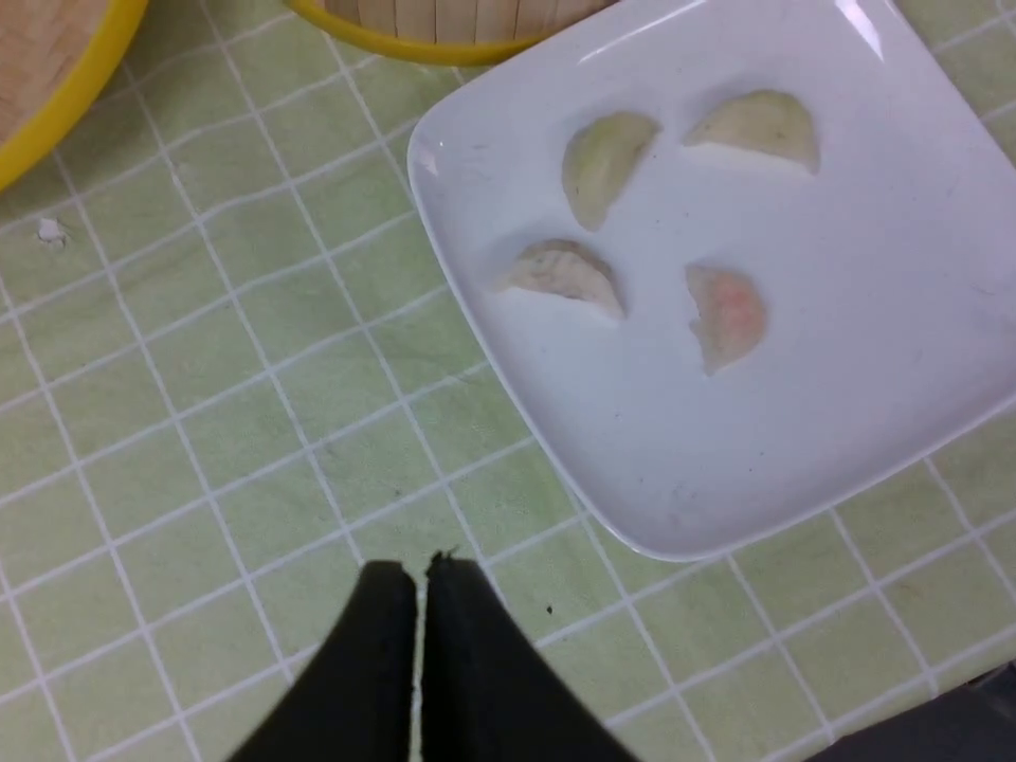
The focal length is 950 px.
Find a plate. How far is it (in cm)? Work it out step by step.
Position in the image: (775, 455)
Edges: (503, 381), (971, 110)
Span in the image = √((971 - 503)² + (381 - 110)²) = 541 px
Actual span ≈ 23.6 cm
Distance = focal length · actual span / span in the image = 950 · 23.6 / 541 = 41.4 cm
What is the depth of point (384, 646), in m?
0.092
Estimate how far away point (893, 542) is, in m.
0.402
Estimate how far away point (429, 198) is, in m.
0.420
